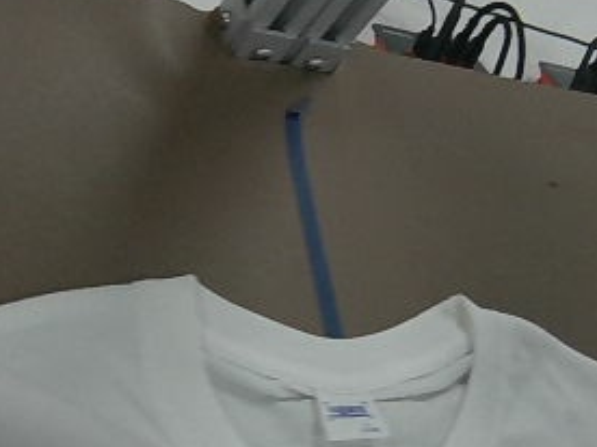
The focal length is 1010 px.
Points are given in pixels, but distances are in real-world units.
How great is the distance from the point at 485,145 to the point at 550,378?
0.485 ft

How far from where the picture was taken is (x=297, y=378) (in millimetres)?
430

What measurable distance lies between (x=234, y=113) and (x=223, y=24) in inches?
1.90

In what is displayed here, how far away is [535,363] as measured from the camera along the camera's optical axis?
1.679 feet

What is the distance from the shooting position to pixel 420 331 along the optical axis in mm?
482

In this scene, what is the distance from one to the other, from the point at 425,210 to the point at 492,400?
0.107m

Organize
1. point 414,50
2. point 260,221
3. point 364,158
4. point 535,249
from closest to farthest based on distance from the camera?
point 260,221 → point 364,158 → point 535,249 → point 414,50

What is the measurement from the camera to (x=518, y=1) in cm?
90.5

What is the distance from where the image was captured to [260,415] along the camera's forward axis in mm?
412

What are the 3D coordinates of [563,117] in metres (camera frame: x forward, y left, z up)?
(0.647, -0.170, 0.068)

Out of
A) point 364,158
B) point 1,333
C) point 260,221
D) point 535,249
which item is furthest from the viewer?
point 535,249

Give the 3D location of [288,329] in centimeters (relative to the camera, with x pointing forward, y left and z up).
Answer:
(44.2, 0.4, -4.7)

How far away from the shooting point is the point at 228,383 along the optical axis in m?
0.413

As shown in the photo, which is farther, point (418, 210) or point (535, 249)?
point (535, 249)

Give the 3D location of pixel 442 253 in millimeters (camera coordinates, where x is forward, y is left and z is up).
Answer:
(521, -75, -16)

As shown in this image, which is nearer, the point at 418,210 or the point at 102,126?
the point at 102,126

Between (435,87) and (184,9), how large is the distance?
0.164m

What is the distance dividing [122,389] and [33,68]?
0.154m

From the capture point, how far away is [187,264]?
43.4 centimetres

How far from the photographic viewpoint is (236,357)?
42.0 cm

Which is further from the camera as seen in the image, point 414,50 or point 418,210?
point 414,50

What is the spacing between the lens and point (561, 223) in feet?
1.925
